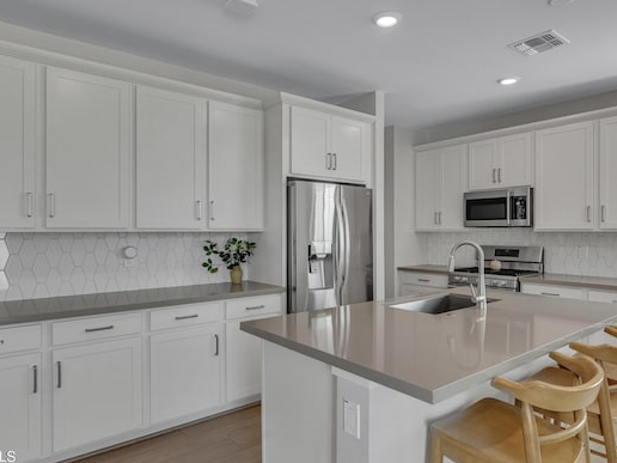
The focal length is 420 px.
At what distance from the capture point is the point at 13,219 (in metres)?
2.53

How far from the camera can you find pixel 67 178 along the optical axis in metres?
2.69

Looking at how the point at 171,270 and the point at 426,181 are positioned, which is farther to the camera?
the point at 426,181

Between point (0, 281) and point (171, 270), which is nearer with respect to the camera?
point (0, 281)

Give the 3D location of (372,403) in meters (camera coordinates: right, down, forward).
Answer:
(0.21, 0.57, 1.40)

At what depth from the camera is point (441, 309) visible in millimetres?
2714

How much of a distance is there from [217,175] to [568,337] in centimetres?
257

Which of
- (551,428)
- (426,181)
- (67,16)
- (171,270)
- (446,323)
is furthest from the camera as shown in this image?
(426,181)

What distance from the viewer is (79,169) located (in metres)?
2.73

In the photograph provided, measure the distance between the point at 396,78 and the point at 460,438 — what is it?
2.98 m

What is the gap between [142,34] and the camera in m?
2.76

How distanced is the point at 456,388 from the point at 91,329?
7.20 feet

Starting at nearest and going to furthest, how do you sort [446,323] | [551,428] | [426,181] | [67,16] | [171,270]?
[551,428] → [446,323] → [67,16] → [171,270] → [426,181]

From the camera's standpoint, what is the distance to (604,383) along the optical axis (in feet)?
5.39

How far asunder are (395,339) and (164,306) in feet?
5.67

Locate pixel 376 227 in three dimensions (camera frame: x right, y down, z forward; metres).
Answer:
(0.64, -0.04, 3.94)

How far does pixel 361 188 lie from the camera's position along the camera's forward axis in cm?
375

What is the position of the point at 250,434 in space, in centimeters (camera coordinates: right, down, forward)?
(-39, 136, 283)

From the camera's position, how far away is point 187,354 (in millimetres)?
2936

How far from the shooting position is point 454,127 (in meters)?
5.33

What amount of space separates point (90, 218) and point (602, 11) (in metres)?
3.41

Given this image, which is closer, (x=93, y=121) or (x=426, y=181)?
(x=93, y=121)

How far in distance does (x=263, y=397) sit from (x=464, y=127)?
4433 millimetres
